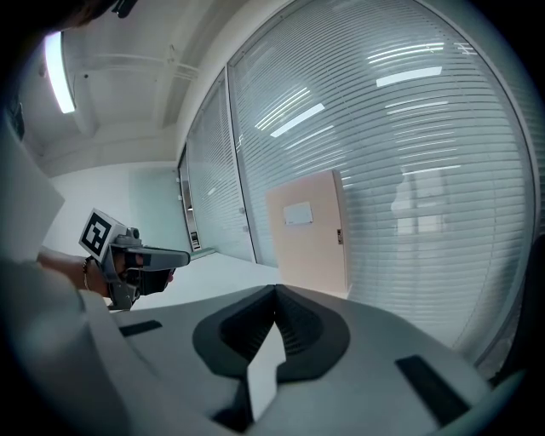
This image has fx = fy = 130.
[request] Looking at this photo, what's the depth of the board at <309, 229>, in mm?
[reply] approximately 334 millimetres
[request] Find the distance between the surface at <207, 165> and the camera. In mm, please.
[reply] approximately 958 millimetres
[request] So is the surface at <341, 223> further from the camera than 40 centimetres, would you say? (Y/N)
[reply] N
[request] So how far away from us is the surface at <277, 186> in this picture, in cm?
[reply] approximately 52.0 centimetres
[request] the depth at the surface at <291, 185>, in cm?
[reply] approximately 35.3 centimetres
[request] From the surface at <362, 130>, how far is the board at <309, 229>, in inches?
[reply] approximately 12.6 inches
